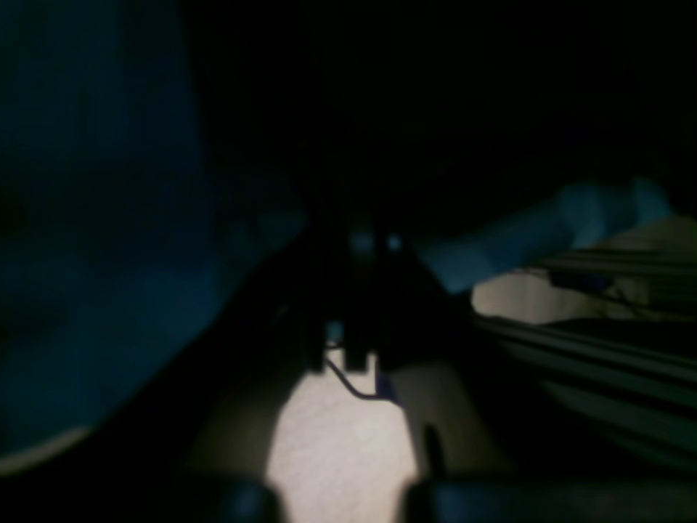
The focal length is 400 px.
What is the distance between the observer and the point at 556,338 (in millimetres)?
320

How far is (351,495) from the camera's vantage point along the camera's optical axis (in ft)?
4.187

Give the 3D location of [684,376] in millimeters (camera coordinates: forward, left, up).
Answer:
(257, -224, -77)

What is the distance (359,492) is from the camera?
4.259 feet

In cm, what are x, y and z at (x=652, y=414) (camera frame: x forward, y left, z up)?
(25.4, -20.0, -10.1)

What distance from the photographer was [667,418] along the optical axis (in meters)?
0.248

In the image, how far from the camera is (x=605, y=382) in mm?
278

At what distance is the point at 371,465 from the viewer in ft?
4.305

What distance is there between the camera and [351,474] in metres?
1.260

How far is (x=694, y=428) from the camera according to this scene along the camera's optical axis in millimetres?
238

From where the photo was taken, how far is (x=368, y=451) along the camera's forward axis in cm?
129.0
